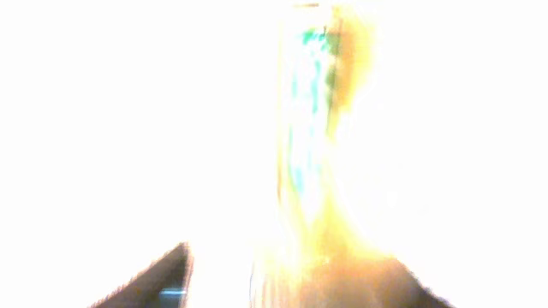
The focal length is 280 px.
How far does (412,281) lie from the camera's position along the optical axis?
0.064 meters

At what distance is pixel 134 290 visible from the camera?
0.206 ft

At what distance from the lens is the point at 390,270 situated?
0.073 meters
